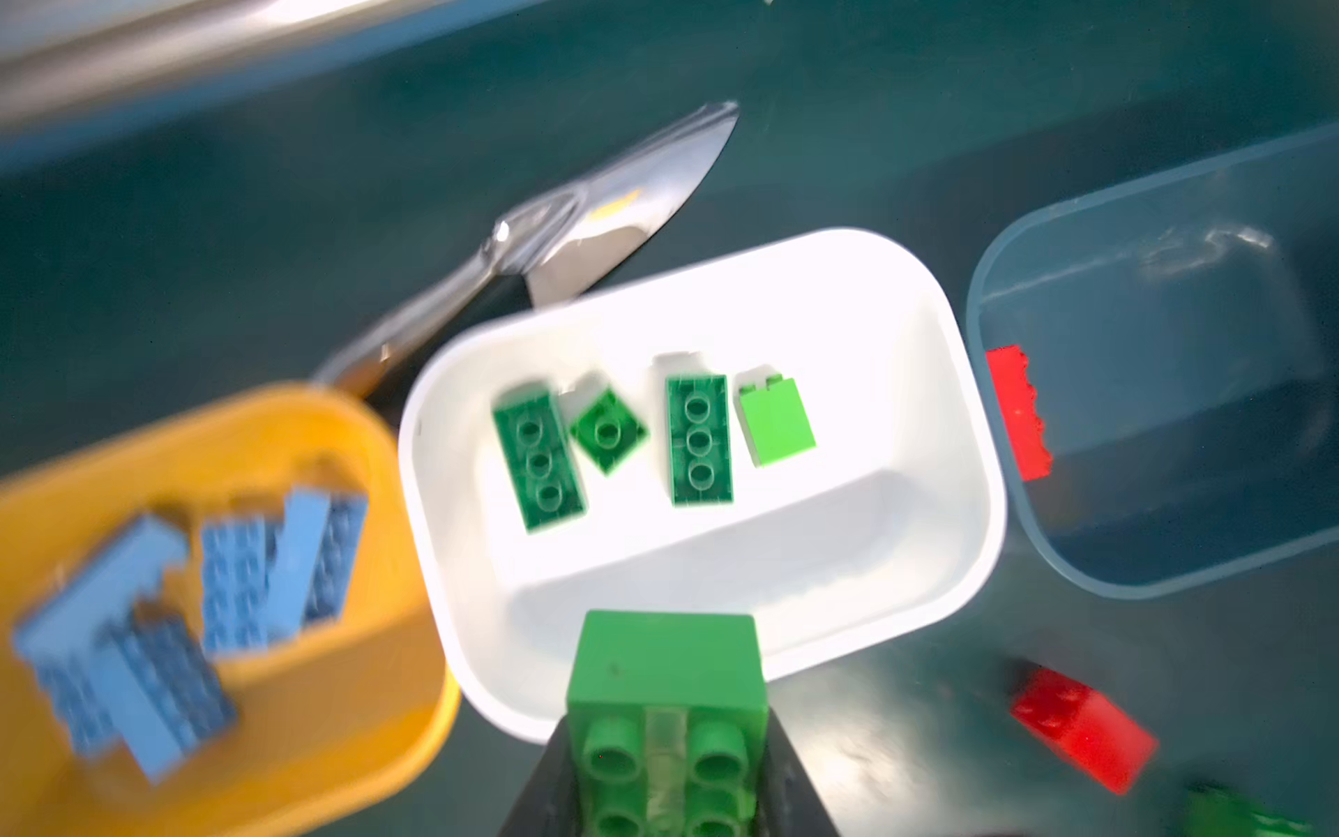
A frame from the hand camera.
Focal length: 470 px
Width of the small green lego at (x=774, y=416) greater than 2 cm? Yes.
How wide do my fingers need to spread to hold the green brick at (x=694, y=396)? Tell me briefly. About 3.1 cm across.
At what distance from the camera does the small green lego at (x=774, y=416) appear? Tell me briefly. 24.5 cm from the camera.
